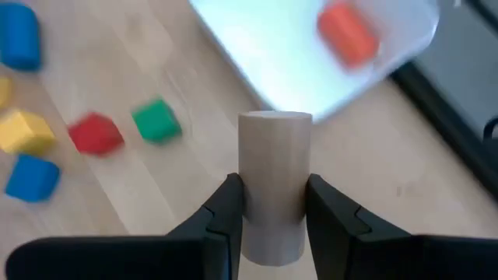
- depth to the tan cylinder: 3.5 inches
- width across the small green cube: 1.3 inches
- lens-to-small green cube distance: 8.9 inches
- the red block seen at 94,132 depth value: 8.9 inches
